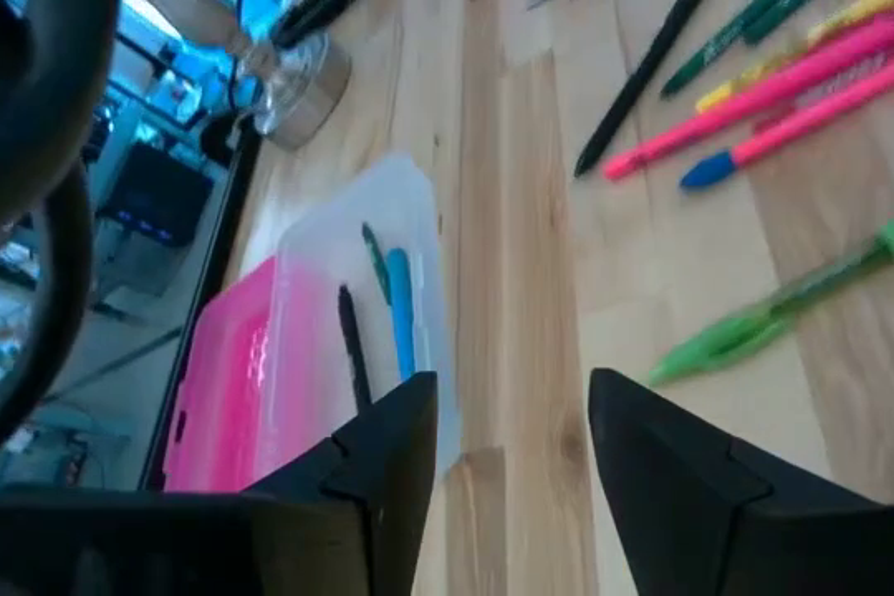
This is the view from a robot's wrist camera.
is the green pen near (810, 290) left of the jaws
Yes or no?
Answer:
No.
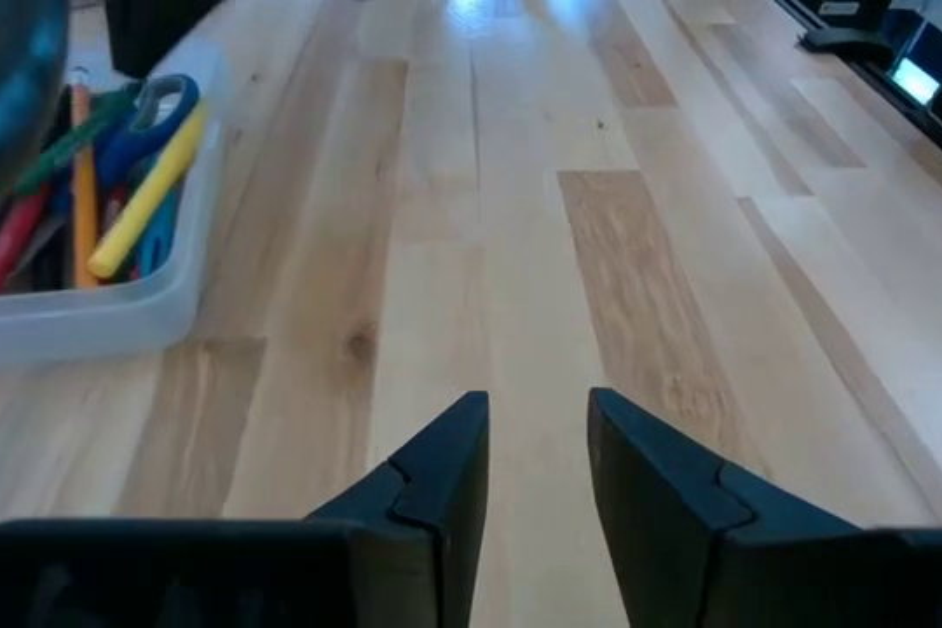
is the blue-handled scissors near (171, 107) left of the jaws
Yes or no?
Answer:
Yes.
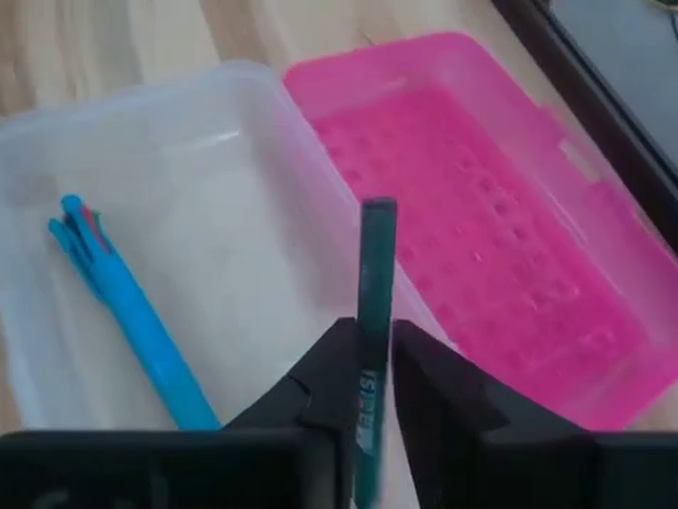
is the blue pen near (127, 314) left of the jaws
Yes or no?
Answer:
Yes.
